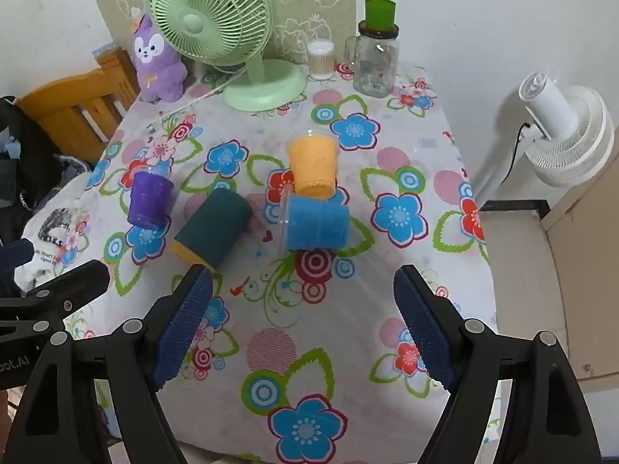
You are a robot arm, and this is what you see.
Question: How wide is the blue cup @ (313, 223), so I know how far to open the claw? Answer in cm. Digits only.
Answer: 7.8

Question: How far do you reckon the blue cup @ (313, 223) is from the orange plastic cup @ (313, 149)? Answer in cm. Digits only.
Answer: 10.7

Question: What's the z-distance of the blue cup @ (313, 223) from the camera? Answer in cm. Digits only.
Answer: 31.4

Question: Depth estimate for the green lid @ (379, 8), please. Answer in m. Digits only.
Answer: 0.377

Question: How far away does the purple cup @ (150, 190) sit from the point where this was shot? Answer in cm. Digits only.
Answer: 36.7

